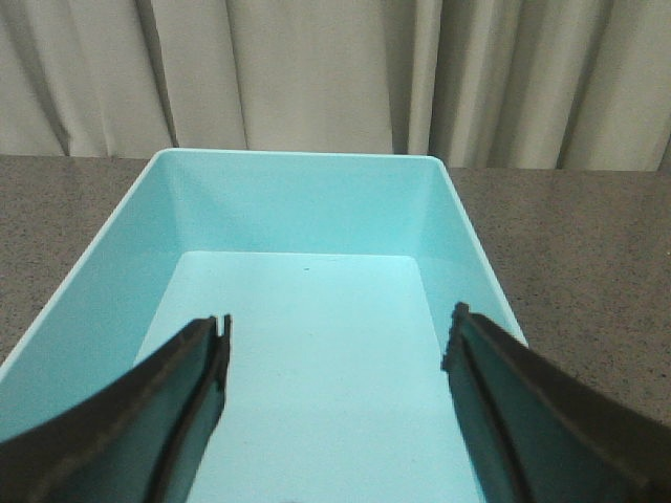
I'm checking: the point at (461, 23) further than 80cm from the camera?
nope

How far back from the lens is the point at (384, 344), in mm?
387mm

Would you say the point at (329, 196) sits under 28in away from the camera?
yep

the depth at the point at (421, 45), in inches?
23.2in

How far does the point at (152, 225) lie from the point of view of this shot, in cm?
40.3cm

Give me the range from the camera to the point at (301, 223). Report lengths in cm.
46.7cm

